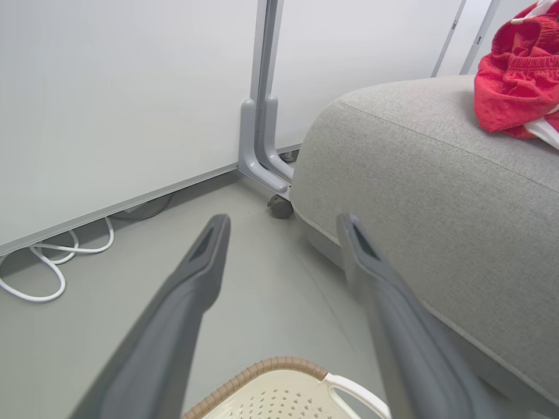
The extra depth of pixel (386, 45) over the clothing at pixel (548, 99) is 0.654 metres.
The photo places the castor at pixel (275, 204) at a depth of 0.695 metres.
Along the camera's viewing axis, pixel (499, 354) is 0.346 metres out.
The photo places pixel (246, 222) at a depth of 0.691 metres.
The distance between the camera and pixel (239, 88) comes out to 0.632 metres.
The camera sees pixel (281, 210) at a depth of 0.710 metres.
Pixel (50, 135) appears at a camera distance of 0.425 metres.
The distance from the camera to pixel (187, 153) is 0.624 metres.
